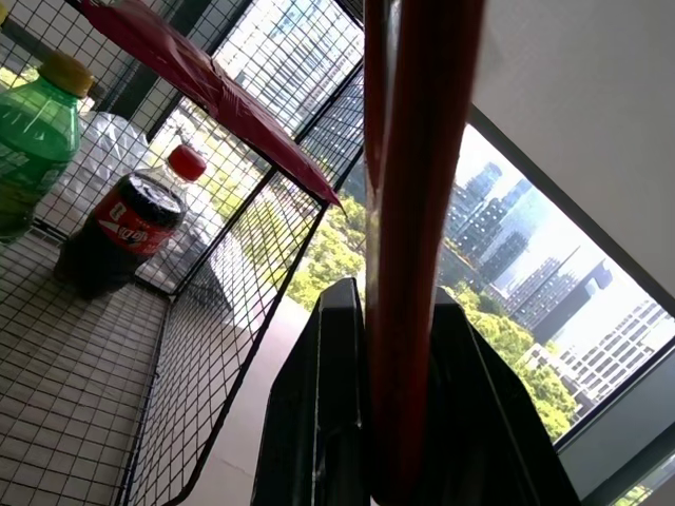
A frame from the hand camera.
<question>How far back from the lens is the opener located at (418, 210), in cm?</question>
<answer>5.0 cm</answer>
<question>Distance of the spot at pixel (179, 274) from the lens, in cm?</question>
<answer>45.4 cm</answer>
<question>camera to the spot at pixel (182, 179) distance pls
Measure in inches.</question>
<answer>13.5 in</answer>
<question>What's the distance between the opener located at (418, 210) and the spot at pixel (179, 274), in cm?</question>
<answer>44.1 cm</answer>
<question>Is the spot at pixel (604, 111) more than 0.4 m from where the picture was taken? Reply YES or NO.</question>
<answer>YES</answer>
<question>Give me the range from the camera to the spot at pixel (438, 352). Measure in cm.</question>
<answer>6.8 cm</answer>
